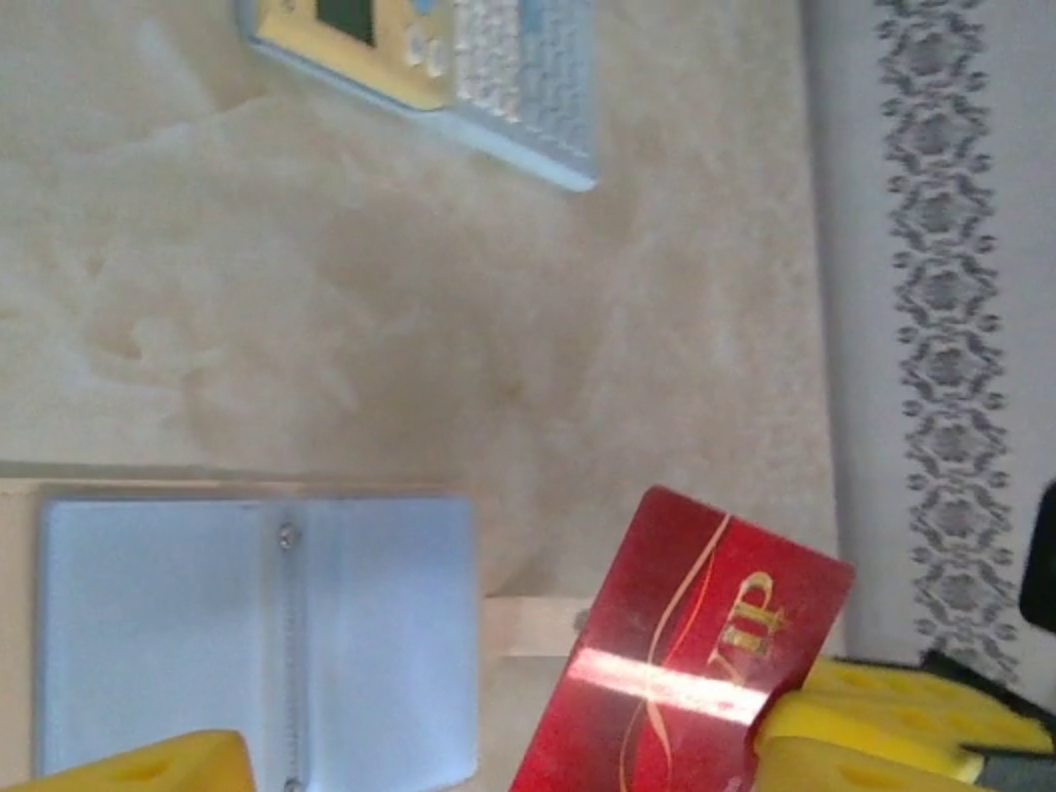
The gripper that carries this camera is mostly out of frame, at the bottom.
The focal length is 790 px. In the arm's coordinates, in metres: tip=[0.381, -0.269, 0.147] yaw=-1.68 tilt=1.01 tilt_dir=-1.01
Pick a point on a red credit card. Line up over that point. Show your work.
Red credit card: at (713, 615)
Going straight down, the gripper lands at: (60, 675)
Offset right in the picture ≈ 0.077 m
Offset up in the picture ≈ 0.015 m
Picture right, in the arm's axes = (cos(yaw), sin(yaw)) = (cos(-1.68), sin(-1.68)) = (-0.109, -0.994)
Picture up, in the arm's axes = (-sin(yaw), cos(yaw)) = (0.994, -0.109)
Move = offset right × picture right + offset up × picture up = 0.077 × (-0.109, -0.994) + 0.015 × (0.994, -0.109) = (0.007, -0.078) m
New position = tip + move = (0.381, -0.269) + (0.007, -0.078) = (0.388, -0.347) m
Distance to move = √(0.007² + (-0.078)²) = 0.078 m
Lined up before the move (within 0.02 m)? 0.078 ≥ 0.02, so no
